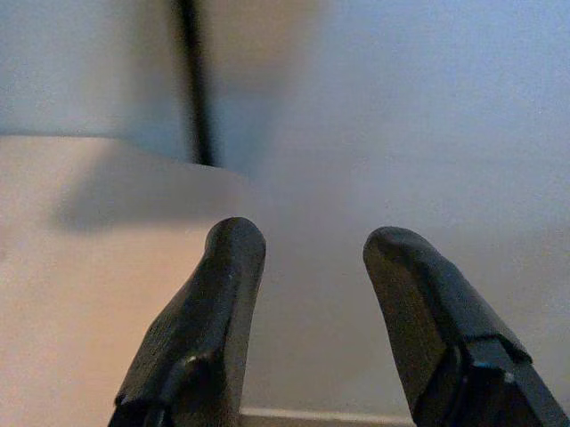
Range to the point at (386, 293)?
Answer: Roughly 8.9cm.
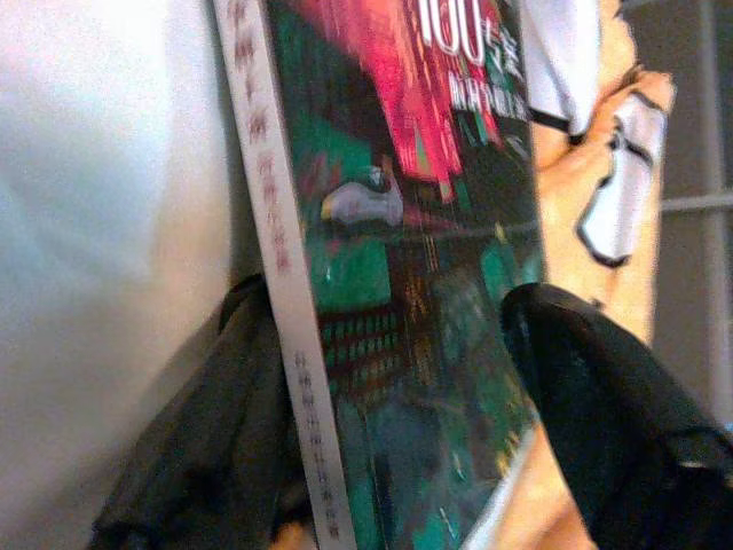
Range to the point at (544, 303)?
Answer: Roughly 8.9cm.
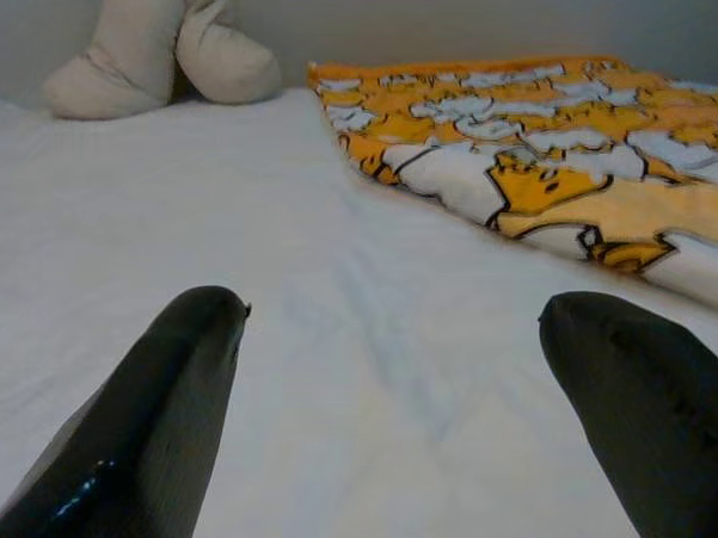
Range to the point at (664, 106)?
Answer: Roughly 78.8cm.
